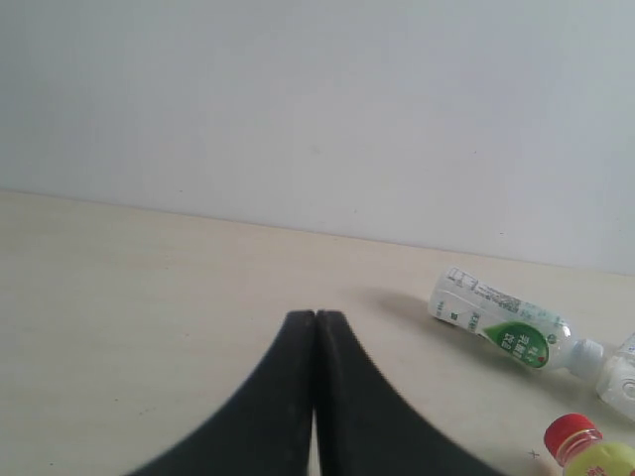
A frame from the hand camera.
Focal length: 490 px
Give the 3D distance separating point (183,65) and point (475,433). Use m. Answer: I'd say 0.507 metres.
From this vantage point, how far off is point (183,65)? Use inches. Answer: I'd estimate 23.5 inches.
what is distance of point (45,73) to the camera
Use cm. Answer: Depth: 58.0 centimetres.
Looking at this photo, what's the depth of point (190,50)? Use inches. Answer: Around 23.3 inches.
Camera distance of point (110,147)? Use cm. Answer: Estimated at 62.9 centimetres.
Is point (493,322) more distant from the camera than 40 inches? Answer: no
